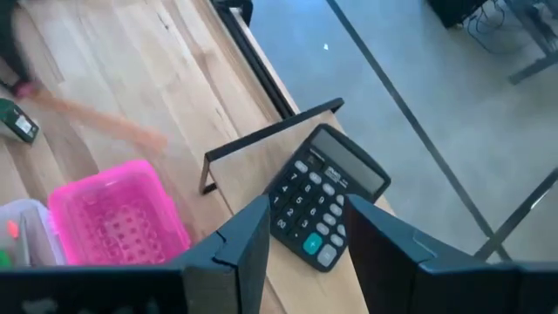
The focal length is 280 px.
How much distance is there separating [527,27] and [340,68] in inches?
80.12

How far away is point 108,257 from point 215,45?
0.414 metres

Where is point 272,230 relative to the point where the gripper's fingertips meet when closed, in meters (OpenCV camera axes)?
(-0.024, 0.063, 0.209)

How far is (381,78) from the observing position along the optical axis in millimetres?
1833

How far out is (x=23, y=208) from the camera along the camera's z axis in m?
0.357

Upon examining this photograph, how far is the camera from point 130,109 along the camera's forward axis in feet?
1.535

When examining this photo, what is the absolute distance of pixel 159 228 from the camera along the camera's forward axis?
420mm

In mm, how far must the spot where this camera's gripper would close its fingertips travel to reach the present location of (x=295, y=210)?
219

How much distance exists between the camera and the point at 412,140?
1733mm

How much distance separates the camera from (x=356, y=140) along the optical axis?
1.604m

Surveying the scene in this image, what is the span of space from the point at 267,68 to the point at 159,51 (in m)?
0.202

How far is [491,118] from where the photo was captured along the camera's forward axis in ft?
6.688

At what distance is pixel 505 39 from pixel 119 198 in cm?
315.5

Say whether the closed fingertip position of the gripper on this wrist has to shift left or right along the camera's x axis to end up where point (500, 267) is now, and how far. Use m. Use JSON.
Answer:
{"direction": "right", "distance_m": 0.020}

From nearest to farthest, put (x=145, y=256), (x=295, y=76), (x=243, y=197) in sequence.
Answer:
1. (x=243, y=197)
2. (x=145, y=256)
3. (x=295, y=76)

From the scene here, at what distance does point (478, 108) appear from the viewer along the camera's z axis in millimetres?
2030

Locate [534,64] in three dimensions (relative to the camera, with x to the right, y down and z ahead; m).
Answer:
(2.188, -0.818, 2.450)

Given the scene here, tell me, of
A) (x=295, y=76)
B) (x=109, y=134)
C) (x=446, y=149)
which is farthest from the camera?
(x=446, y=149)

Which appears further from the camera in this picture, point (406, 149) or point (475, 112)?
point (475, 112)

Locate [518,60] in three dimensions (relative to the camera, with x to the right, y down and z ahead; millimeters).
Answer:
(1997, -836, 2392)

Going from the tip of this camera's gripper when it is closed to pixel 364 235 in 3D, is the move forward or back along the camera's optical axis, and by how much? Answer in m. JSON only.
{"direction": "back", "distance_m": 0.025}

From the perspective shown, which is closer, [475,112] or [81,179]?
[81,179]

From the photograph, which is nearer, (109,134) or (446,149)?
(109,134)

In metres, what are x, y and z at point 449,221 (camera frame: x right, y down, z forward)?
(0.948, 0.359, 1.614)

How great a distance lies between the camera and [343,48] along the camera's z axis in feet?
5.956

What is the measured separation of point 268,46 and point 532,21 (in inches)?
96.60

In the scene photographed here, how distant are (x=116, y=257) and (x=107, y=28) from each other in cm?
39.4
